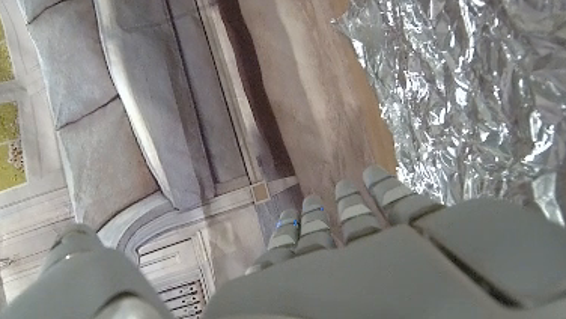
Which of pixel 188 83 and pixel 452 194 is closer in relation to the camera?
pixel 452 194

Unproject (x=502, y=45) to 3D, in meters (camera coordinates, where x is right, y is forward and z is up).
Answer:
(0.110, 0.185, 0.053)

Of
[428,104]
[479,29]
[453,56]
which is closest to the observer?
[479,29]

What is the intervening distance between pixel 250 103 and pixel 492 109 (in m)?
0.378

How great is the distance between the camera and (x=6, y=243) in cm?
52.7

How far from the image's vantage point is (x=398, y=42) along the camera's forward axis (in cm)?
29.5

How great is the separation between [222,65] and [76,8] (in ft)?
0.920

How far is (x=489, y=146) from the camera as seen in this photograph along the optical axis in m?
0.205

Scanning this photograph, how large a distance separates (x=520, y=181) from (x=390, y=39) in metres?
0.169

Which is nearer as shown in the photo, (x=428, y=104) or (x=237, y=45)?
(x=428, y=104)

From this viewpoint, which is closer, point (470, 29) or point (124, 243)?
point (470, 29)

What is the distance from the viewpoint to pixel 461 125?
0.232m

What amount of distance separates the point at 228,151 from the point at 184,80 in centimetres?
13.2

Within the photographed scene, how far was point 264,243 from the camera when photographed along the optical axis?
495 millimetres

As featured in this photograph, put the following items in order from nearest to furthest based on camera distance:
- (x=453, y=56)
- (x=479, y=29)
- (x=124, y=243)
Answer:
(x=479, y=29), (x=453, y=56), (x=124, y=243)

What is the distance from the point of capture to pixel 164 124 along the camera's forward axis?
515mm

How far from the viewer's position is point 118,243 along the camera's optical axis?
521mm

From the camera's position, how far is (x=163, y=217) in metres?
0.510

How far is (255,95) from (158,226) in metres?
0.245

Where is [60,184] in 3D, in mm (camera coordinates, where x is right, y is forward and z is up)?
(-387, 543, -40)

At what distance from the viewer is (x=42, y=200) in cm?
53.7

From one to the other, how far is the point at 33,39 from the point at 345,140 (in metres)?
0.581

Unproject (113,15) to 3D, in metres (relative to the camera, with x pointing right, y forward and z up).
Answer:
(-0.292, 0.549, 0.227)
